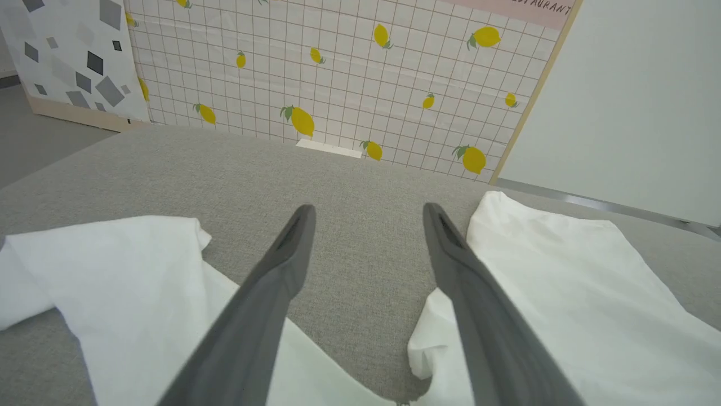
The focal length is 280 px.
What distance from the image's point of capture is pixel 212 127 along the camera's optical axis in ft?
3.207

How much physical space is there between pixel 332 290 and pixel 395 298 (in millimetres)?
51

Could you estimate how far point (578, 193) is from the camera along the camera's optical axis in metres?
1.115

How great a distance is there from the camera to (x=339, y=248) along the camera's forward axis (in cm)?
25.2

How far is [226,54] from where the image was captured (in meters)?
0.837

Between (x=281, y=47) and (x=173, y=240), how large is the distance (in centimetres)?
76.6

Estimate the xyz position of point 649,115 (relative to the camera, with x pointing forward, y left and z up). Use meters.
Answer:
(0.921, -1.027, 0.278)

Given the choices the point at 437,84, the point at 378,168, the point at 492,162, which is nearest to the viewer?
the point at 378,168

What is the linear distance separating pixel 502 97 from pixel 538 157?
1.304 ft

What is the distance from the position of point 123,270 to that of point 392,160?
0.829 meters

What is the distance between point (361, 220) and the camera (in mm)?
291

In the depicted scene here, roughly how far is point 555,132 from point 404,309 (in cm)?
109.1

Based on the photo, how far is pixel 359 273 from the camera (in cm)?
23.3

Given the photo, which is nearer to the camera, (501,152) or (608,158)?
(501,152)

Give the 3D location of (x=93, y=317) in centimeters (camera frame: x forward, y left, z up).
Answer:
(17.0, 17.3, -8.1)

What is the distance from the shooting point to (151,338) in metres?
0.168

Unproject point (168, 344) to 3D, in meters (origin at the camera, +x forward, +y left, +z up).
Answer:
(0.167, 0.119, -0.095)

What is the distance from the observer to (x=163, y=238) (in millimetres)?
207

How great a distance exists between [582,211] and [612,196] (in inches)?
38.70

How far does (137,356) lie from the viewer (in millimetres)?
159

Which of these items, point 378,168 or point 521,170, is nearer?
point 378,168

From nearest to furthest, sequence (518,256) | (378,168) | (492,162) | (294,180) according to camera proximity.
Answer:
(518,256) < (294,180) < (378,168) < (492,162)

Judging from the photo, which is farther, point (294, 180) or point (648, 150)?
point (648, 150)
